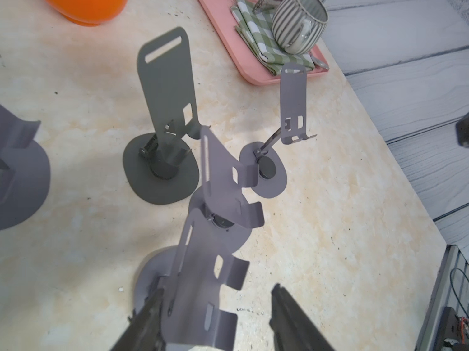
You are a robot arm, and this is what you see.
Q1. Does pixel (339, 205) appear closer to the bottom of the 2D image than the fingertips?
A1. no

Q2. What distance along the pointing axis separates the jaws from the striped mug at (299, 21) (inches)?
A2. about 15.3 inches

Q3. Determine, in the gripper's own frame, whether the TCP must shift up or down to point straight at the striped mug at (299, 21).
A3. up

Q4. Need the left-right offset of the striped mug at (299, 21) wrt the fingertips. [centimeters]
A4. right 15.2 centimeters

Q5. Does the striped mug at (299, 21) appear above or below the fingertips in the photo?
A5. above

